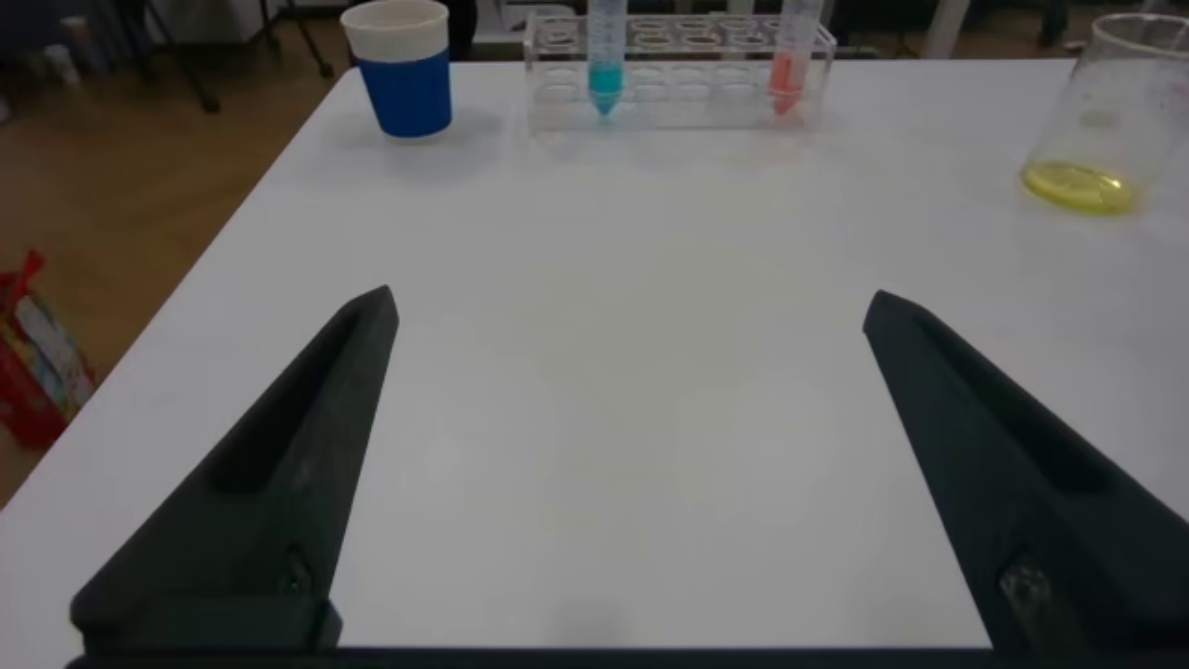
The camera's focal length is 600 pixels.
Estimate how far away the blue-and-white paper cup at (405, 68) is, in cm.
43.4
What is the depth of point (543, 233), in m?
0.394
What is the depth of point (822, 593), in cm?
22.5
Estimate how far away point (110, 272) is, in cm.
152.5
